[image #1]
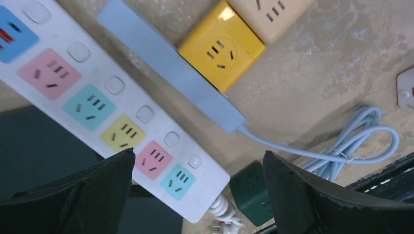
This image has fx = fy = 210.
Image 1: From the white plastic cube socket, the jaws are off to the left as seen in the photo.
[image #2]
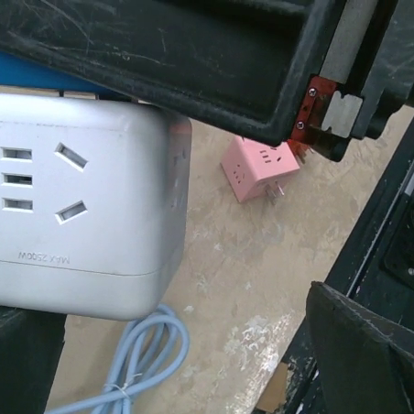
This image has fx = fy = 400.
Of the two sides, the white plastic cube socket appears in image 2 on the left.
